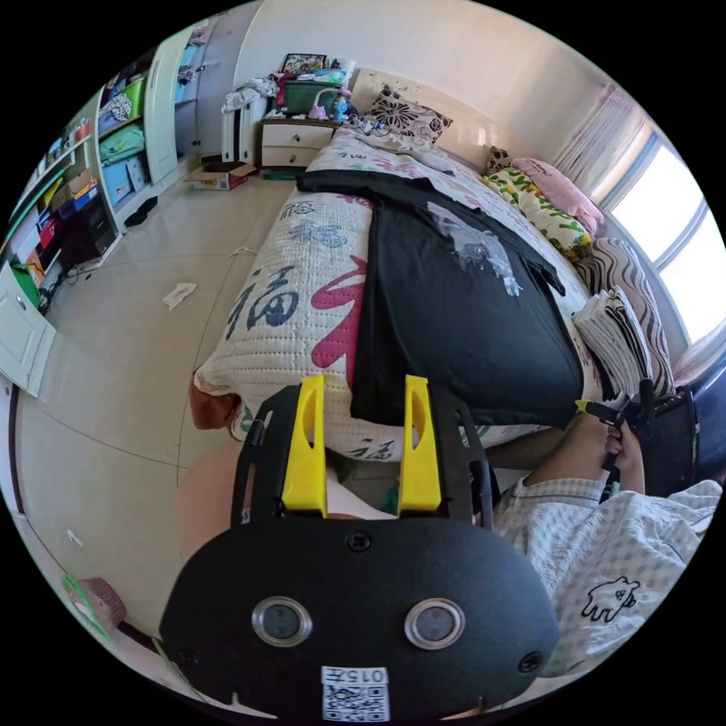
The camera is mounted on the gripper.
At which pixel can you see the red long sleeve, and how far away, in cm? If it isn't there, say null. null
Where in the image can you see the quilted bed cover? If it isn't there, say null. column 299, row 302
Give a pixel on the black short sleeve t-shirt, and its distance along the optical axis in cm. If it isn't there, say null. column 462, row 319, 28 cm
